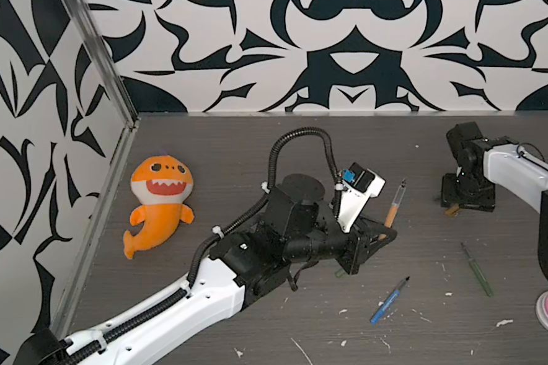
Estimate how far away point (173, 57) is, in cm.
115.8
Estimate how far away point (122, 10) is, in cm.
105.6
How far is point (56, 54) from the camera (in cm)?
96.4
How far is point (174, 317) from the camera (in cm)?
48.2
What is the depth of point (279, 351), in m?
0.86
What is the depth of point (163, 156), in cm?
103.9
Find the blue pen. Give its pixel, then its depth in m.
(389, 300), 0.912 m
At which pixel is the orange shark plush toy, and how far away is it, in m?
(162, 184), 0.988 m
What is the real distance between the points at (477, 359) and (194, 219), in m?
0.64
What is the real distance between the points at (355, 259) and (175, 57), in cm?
77.0
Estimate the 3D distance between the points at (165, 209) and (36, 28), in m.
0.43
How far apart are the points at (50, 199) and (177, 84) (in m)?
0.42
